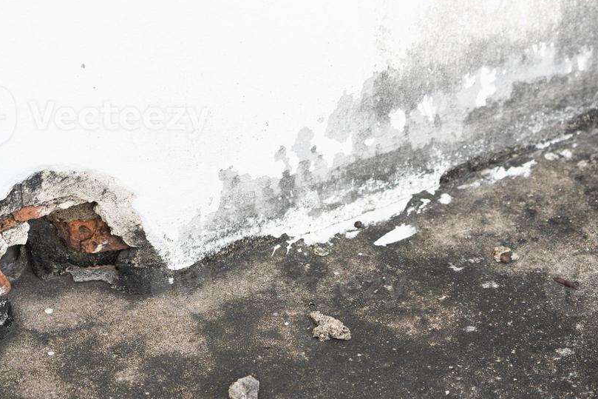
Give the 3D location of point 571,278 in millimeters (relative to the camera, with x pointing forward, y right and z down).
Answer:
(4099, 1096, 316)

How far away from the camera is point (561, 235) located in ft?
14.3

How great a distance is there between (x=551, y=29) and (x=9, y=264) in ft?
8.78

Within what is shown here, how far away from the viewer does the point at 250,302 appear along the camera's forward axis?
398cm

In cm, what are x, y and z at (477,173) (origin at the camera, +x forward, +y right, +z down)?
(472, 84, -12)

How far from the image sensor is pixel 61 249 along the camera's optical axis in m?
4.01

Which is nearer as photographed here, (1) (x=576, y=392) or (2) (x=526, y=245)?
(1) (x=576, y=392)

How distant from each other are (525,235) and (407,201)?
0.53 metres

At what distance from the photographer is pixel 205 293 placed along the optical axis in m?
4.01

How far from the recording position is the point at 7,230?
371 cm

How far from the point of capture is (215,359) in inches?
145

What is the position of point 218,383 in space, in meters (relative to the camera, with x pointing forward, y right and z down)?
(3.57, -0.29, 0.66)

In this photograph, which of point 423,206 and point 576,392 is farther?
point 423,206

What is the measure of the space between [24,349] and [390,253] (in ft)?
5.12

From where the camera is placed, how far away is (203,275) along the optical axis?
4.09 meters

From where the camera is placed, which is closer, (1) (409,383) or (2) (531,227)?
(1) (409,383)

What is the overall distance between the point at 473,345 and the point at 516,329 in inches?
7.7

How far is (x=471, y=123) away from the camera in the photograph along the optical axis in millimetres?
4613

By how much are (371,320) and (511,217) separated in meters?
0.95

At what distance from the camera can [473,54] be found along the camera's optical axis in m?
4.47

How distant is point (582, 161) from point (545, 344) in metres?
1.34
